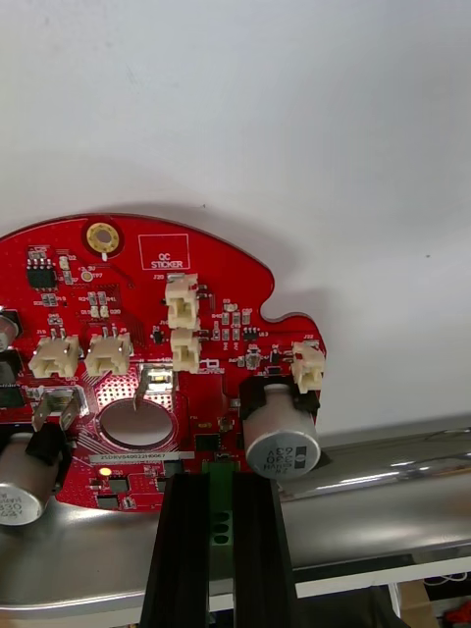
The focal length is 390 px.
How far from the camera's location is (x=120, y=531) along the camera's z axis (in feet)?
0.421

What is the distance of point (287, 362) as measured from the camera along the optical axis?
9.0 centimetres

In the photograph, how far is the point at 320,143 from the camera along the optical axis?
0.078 meters

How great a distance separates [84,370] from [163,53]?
6.6cm

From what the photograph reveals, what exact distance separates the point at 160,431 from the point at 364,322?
6.1 centimetres

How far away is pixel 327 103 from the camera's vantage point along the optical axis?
0.243 ft

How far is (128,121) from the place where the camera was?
0.073m

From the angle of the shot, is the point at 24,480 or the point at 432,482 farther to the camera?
the point at 432,482

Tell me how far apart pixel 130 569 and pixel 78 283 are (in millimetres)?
99

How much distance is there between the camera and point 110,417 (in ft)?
0.313

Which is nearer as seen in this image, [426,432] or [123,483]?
[123,483]

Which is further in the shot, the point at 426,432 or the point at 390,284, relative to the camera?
the point at 426,432

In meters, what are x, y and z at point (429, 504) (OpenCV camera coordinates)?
(0.068, 0.067, 0.127)

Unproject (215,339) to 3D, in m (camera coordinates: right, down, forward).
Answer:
(-0.002, 0.008, 0.086)

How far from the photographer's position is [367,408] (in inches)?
4.93

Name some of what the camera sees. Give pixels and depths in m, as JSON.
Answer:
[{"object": "metal tray", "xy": [392, 481], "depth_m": 0.132}, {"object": "round red circuit board", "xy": [147, 314], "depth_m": 0.081}]

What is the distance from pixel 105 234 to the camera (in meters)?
0.076
